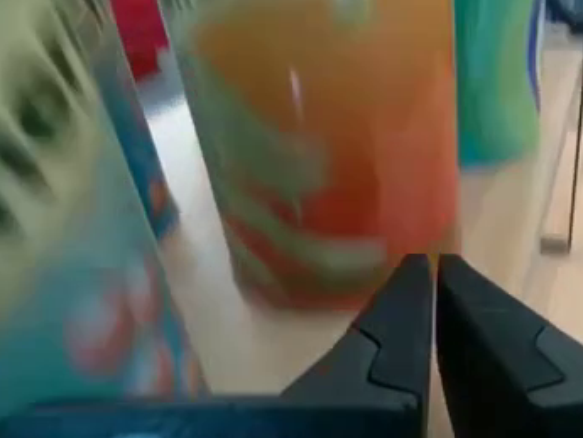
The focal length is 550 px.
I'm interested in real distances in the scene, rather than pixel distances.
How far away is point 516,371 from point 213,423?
0.042 meters

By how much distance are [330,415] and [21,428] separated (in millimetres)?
19

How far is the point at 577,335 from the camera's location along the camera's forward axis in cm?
30.1

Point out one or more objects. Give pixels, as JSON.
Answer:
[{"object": "orange can", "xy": [328, 110]}]

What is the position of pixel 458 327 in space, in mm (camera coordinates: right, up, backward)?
(26, -17, -83)

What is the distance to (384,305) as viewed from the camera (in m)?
0.078

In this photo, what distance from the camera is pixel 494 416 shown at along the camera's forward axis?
73 millimetres

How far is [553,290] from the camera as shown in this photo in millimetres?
336

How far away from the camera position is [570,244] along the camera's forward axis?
0.370 metres

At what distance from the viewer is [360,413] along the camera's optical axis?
0.034m

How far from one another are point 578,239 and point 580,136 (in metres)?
0.182

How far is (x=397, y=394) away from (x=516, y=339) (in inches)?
0.80

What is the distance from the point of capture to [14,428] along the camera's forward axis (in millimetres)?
38

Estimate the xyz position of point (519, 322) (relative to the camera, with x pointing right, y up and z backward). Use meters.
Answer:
(0.031, -0.014, -0.071)

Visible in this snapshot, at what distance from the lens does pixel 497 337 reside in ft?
0.230
